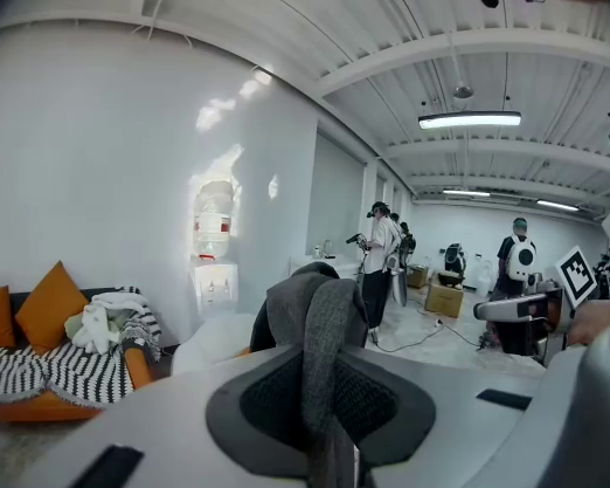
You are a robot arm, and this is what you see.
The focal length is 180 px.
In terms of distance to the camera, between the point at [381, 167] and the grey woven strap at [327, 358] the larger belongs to the point at [381, 167].
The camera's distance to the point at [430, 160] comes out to 3.18 m.
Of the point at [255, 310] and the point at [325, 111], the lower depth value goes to the point at [255, 310].
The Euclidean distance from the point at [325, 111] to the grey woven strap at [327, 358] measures 2.78 m.
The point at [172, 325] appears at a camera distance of 1.16 m.
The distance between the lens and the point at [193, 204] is 1.24 m.
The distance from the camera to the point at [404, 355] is 1.43 m.
